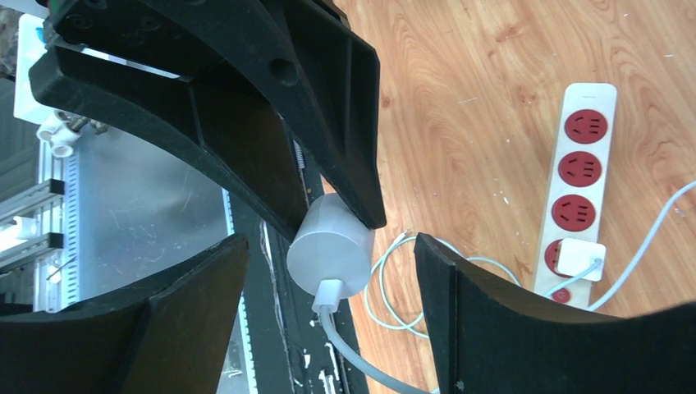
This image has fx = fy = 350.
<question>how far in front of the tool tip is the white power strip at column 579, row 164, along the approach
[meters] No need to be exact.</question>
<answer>0.17 meters</answer>
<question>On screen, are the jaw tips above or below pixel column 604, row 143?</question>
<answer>below</answer>
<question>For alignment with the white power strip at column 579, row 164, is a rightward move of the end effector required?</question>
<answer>yes</answer>
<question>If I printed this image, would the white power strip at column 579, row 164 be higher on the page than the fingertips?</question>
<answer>yes</answer>
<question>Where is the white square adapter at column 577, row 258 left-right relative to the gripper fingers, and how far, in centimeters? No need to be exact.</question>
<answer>21 centimeters right</answer>
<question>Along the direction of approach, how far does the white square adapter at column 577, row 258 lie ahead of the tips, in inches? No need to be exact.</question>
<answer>3 inches</answer>
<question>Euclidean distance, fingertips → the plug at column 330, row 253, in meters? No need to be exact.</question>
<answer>0.01 meters</answer>
